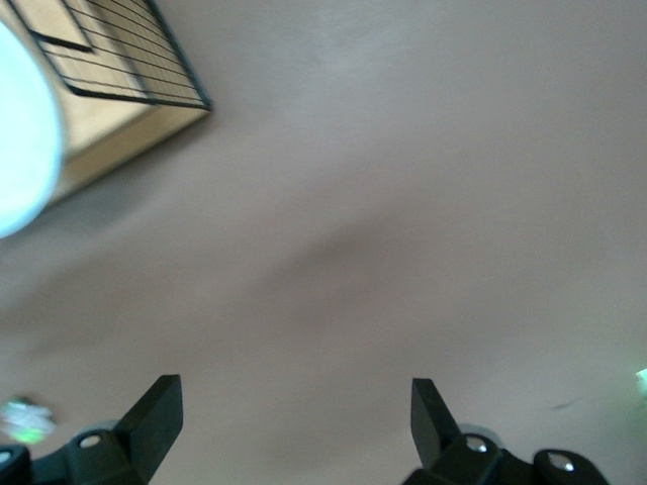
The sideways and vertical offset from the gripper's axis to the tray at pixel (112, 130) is 15.3 centimeters to the left and 13.1 centimeters up.
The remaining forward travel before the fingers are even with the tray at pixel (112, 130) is 15.5 centimeters.
